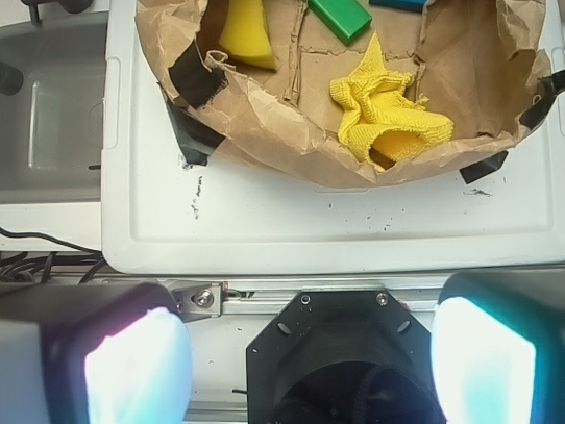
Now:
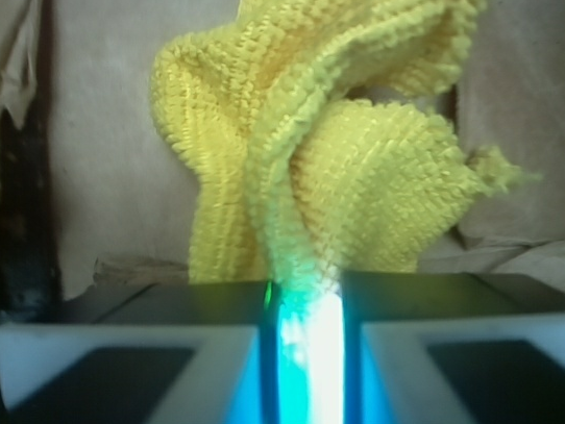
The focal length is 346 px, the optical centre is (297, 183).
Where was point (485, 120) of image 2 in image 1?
[428, 107]
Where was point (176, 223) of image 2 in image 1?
[329, 132]
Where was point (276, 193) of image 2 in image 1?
[360, 120]
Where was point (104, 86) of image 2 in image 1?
[312, 94]
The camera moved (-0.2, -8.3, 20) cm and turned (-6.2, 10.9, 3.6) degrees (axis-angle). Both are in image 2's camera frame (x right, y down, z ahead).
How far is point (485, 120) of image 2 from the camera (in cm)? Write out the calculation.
Match in image 1: (428, 107)
Lens distortion: small
Without the rotation = (428, 107) rotated by (6.2, -10.9, -3.6) degrees = (354, 66)
Parallax in x = 354 - 485 = -131 px
Pixels from centre = 354 - 297 = 57 px
Depth = (focal length * move right - pixels from centre * move ahead) / parallax = (346 * (-0.2) - 57 * 20) / (-131) = (-69.2 - 1140) / (-131) = -1209.2 / (-131) = 9.2 cm
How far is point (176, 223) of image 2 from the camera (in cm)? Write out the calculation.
Match in image 1: (329, 132)
Lens distortion: small
Without the rotation = (329, 132) rotated by (6.2, -10.9, -3.6) degrees = (258, 93)
Parallax in y = 93 - 223 = -130 px
Pixels from centre = 93 - 183 = -90 px
Depth = (focal length * move down - pixels from centre * move ahead) / parallax = (346 * (-8.3) - (-90) * 20) / (-130) = (-2871.8 - (-1800)) / (-130) = -1071.8 / (-130) = 8.2 cm
